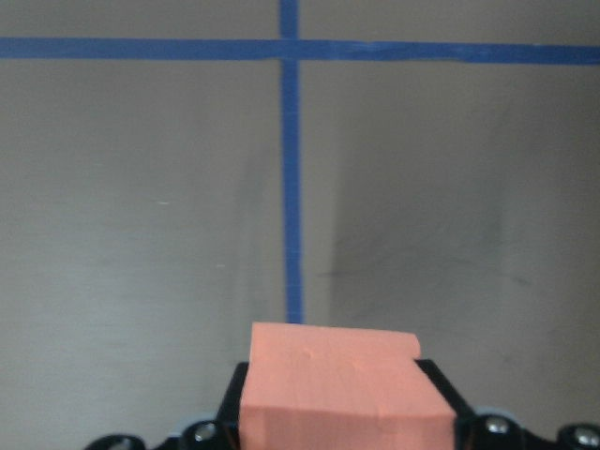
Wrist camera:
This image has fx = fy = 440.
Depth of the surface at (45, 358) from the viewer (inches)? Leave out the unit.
9.8
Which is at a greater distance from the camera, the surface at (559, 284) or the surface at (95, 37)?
surface at (559, 284)
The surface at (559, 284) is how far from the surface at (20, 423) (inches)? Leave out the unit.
12.8
